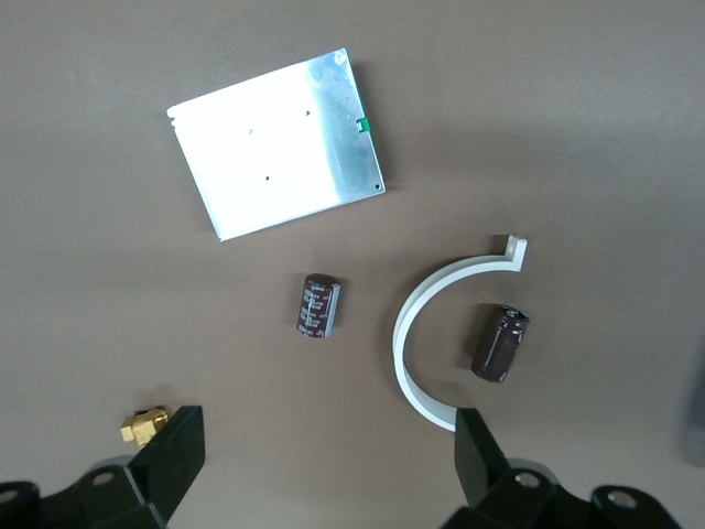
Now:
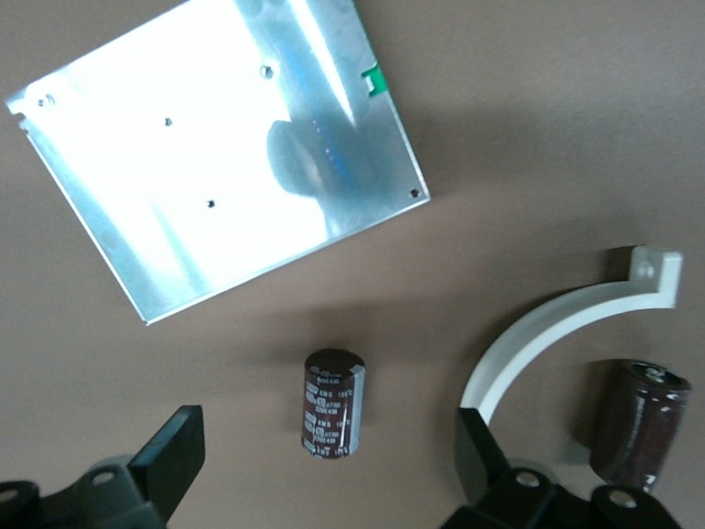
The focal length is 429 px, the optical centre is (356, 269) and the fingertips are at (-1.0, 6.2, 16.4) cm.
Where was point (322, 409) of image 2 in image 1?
[312, 305]
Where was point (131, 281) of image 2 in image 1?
[216, 217]
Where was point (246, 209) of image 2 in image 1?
[285, 184]
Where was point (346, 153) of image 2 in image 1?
[343, 161]
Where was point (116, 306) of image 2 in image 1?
[205, 230]
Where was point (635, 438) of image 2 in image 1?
[493, 349]
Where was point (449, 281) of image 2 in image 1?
[396, 242]
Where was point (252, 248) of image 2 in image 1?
[286, 205]
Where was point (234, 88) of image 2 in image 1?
[288, 120]
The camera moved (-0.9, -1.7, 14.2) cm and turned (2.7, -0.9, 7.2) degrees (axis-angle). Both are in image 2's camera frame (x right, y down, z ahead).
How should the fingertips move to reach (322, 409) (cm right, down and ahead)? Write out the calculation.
Match in image 1: (312, 305)
Lens distortion: small
Without the rotation = (312, 305) rotated by (-2.7, 0.9, -7.2) degrees = (325, 330)
Disparity in y = 330 - 409 = -79 px
Pixels from centre = 330 - 269 = 61 px
Depth = (focal length · move down - pixels from centre · move ahead) / disparity = (429 · (-1.7) - 61 · 14.2) / (-79) = (-729.3 - 866.2) / (-79) = -1595.5 / (-79) = 20.2 cm
Right of the camera = (x - centre x) · depth / focal length = (322 - 356) · 20.2 / 429 = -1.6 cm
Down from the camera = (y - centre y) · depth / focal length = (409 - 269) · 20.2 / 429 = 6.6 cm
From the fingertips = (right, down, depth) - fingertips = (-1.6, 6.6, 20.2) - (-1.0, 6.2, 16.4) = (-0.6, 0.4, 3.8) cm
Between the fingers? no
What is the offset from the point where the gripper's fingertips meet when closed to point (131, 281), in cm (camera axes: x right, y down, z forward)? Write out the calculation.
Match in image 1: (216, 217)
Lens distortion: small
Without the rotation = (216, 217) rotated by (-2.7, 0.9, -7.2) degrees = (220, 255)
Disparity in x = 220 - 131 = 89 px
Pixels from centre = 220 - 356 = -136 px
Depth = (focal length · move right - pixels from centre · move ahead) / disparity = (429 · (-0.9) - (-136) · 14.2) / 89 = (-386.1 - (-1931.2)) / 89 = 1545.1 / 89 = 17.4 cm
Right of the camera = (x - centre x) · depth / focal length = (131 - 356) · 17.4 / 429 = -9.1 cm
Down from the camera = (y - centre y) · depth / focal length = (281 - 269) · 17.4 / 429 = 0.5 cm
From the fingertips = (right, down, depth) - fingertips = (-9.1, 0.5, 17.4) - (-1.0, 6.2, 16.4) = (-8.1, -5.7, 1.0) cm
Between the fingers? no
